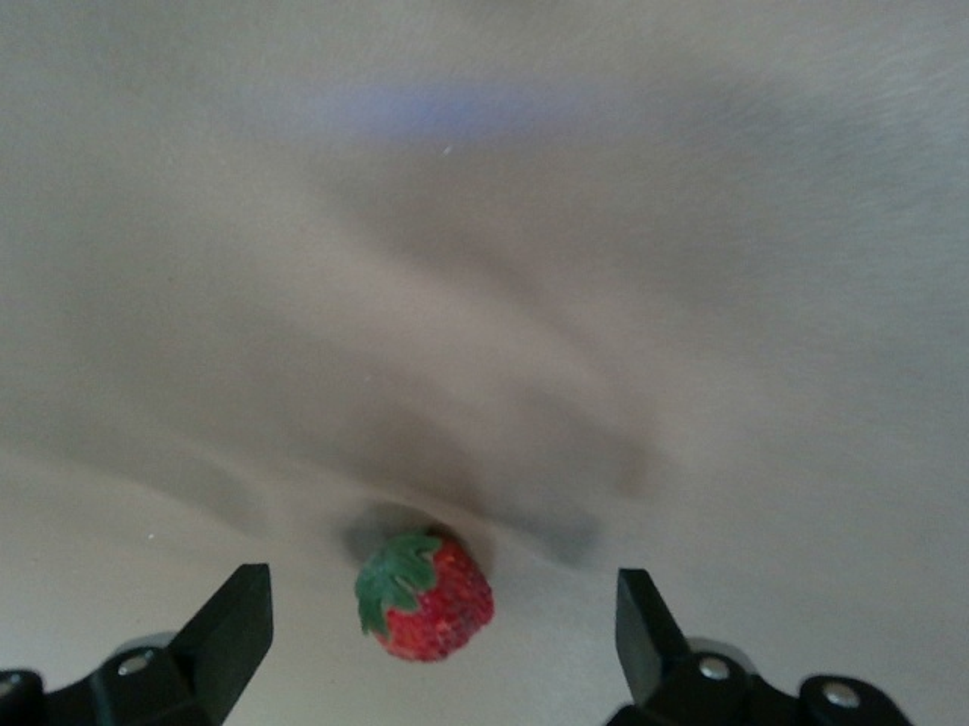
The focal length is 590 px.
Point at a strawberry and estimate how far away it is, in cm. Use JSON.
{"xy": [421, 589], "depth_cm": 14.8}
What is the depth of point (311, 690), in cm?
21.1
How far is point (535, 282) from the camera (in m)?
0.126
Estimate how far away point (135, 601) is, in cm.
19.8
